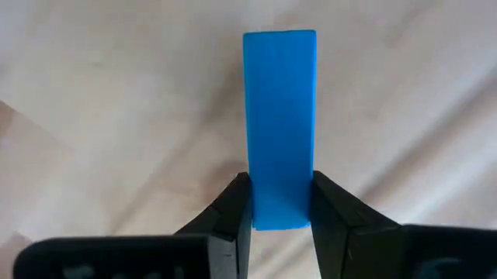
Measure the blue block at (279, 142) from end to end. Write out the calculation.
Real size ~ 7.1 cm
Opposite edges: (279, 32), (279, 229)
Size in the image = 229 - 32 = 197 px
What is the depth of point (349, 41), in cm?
12.2
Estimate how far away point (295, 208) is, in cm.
9.4
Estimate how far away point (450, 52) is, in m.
0.13
